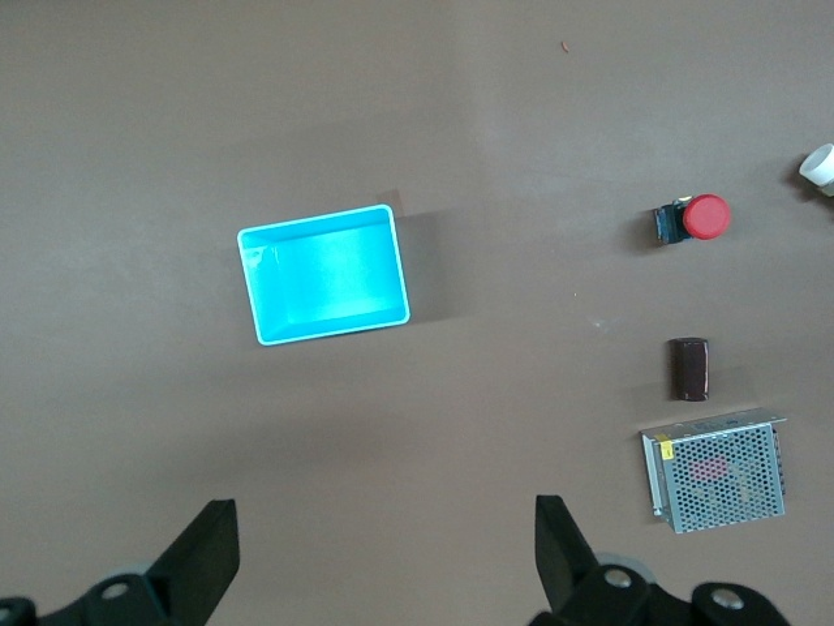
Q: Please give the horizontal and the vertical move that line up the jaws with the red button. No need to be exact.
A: right 259 mm; up 130 mm
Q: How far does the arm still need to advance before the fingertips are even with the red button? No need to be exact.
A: 283 mm
